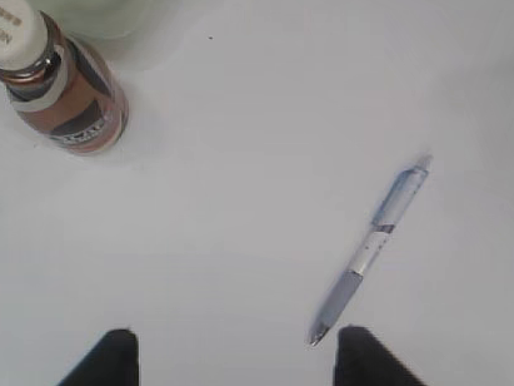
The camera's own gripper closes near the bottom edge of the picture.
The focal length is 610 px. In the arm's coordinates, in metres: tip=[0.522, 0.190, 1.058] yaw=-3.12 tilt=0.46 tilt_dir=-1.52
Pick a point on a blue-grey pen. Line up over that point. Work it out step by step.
Blue-grey pen: pixel (412, 179)
Going straight down, the gripper lands at: (235, 298)
Offset right in the picture ≈ 0.117 m
Offset up in the picture ≈ 0.080 m
Picture right, in the arm's axes = (cos(yaw), sin(yaw)) = (cos(-3.12), sin(-3.12)) = (-1.000, -0.022)
Picture up, in the arm's axes = (-sin(yaw), cos(yaw)) = (0.022, -1.000)
Move = offset right × picture right + offset up × picture up = 0.117 × (-1.000, -0.022) + 0.080 × (0.022, -1.000) = (-0.115, -0.083) m
New position = tip + move = (0.522, 0.190) + (-0.115, -0.083) = (0.407, 0.107) m
Length of the move = √((-0.115)² + (-0.083)²) = 0.142 m
Lined up already (within 0.02 m)? 0.142 ≥ 0.02, so no
